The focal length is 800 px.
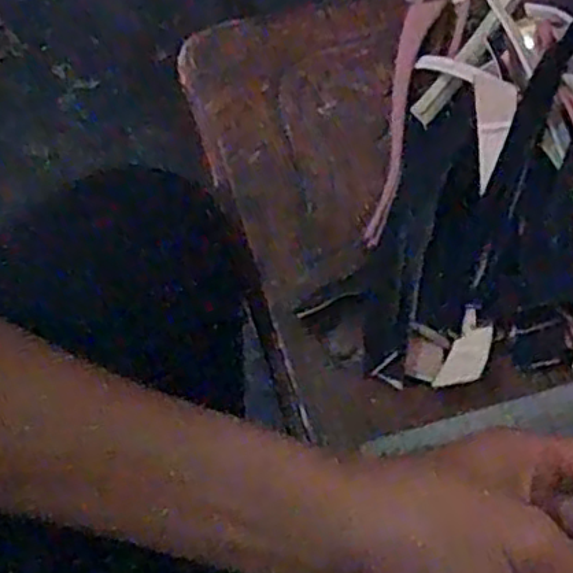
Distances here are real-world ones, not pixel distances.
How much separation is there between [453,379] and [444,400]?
0.62 inches

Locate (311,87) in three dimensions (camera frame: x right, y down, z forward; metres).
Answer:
(0.016, -0.127, 0.510)

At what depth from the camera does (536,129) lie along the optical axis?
0.43m

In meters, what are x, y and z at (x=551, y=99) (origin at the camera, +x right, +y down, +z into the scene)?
(0.142, -0.100, 0.431)

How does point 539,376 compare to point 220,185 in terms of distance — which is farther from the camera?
point 220,185

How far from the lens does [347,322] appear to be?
0.43 meters

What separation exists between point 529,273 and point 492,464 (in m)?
0.14

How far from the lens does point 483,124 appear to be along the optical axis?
0.44m

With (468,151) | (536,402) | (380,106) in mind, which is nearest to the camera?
(536,402)

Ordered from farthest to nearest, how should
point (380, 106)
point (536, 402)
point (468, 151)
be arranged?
point (380, 106)
point (468, 151)
point (536, 402)

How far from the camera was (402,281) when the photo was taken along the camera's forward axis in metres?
0.43

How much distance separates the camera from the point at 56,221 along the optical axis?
41.8 cm

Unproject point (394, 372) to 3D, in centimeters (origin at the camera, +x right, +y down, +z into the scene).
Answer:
(5.5, 4.4, 41.0)

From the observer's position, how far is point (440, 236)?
0.43m

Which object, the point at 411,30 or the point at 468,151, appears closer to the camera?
the point at 468,151

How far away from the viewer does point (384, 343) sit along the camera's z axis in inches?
16.46

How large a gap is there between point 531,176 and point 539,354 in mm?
96

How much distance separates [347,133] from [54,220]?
0.609ft

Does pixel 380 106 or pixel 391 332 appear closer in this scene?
pixel 391 332

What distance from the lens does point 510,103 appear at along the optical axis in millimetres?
434

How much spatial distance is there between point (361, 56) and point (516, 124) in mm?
131

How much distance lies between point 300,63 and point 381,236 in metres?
0.14

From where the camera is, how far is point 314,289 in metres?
0.44
